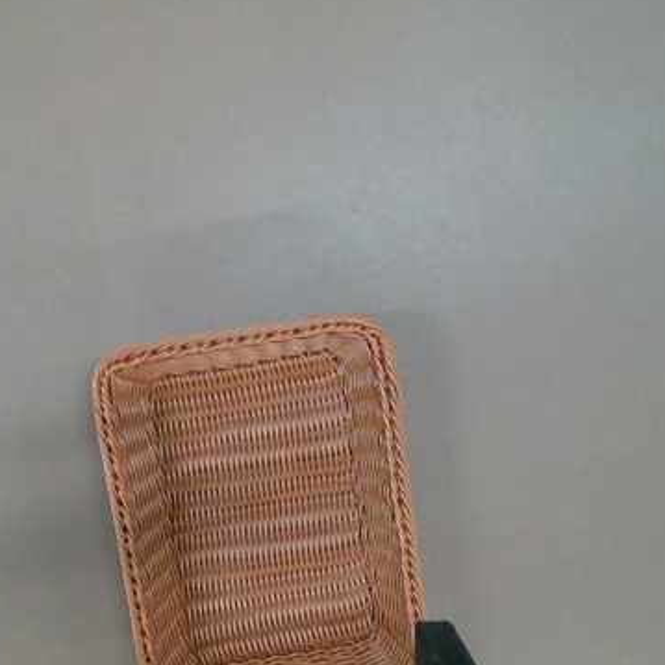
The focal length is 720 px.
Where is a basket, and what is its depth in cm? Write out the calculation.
Position in the image: (254, 441)
Opposite edges: (121, 549), (411, 506)
Apparent size = sqrt((411 - 121)**2 + (549 - 506)**2) = 293 px
Actual size ~ 24.2 cm
Distance = focal length * actual size / apparent size = 720 * 24.2 / 293 = 59.5 cm
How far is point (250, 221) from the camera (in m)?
0.613
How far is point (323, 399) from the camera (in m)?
0.624
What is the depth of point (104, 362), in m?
0.585
